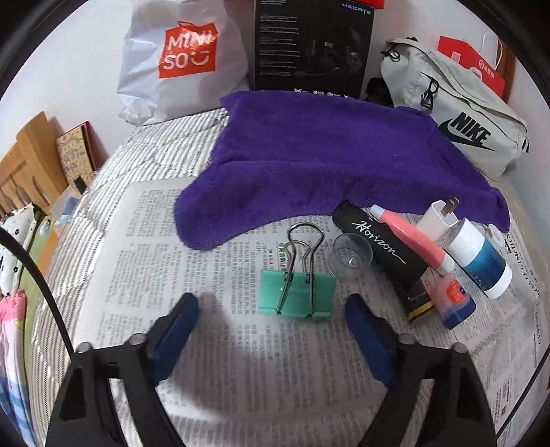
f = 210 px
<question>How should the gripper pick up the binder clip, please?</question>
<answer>Close the fingers gently on the sides of its green body, keeping clear of the wire handles so they don't get bent or snagged.</answer>
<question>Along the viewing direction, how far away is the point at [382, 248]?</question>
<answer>around 123 millimetres</answer>
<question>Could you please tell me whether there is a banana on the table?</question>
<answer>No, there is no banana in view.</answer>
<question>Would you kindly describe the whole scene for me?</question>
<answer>A green binder clip with wire handles lies on a pale patterned surface, between two dark gripper fingers. To its right is a pile of small items in black, pink, white and blue, and behind it is a folded purple cloth. White bags and a black item stand at the back.</answer>
